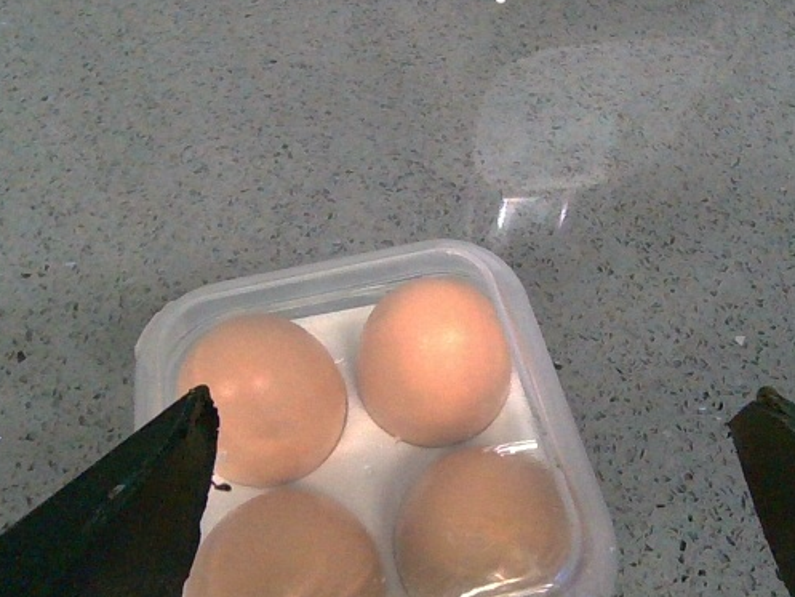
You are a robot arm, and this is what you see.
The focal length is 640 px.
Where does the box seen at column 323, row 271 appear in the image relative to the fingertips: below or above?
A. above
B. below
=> A. above
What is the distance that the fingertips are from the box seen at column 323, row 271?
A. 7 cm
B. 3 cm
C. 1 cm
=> A. 7 cm
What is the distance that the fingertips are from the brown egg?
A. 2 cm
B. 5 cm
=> B. 5 cm
